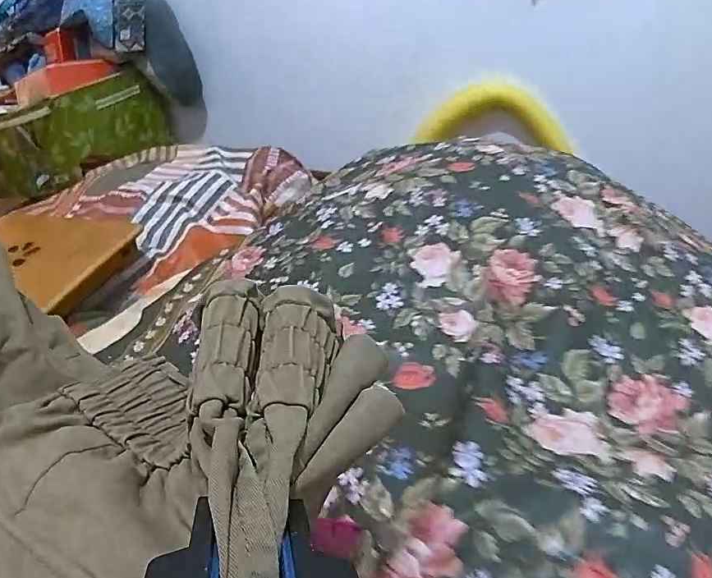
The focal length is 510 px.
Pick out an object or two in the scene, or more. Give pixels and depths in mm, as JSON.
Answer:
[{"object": "floral bedspread", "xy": [628, 424], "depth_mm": 293}]

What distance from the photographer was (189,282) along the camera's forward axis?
1.679 feet

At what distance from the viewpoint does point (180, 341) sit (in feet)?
1.365

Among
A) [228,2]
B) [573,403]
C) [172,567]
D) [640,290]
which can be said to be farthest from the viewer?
[228,2]

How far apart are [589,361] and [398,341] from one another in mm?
146

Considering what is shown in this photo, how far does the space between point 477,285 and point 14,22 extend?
5.117 feet

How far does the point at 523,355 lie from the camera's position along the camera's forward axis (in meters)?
0.349

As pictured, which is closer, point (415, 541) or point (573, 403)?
point (415, 541)

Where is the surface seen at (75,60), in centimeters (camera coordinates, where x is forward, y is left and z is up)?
(120.1, 74.3, 70.7)

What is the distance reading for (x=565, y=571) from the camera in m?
0.186

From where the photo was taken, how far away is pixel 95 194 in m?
0.821

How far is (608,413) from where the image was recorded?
1.001 ft

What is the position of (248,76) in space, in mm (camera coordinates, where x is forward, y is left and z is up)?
(1401, 284, 643)

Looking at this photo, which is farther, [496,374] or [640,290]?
[640,290]

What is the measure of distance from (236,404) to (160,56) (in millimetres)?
1481

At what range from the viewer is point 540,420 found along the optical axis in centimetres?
29.9

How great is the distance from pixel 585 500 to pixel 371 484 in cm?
12.2

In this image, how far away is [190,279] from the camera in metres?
0.514
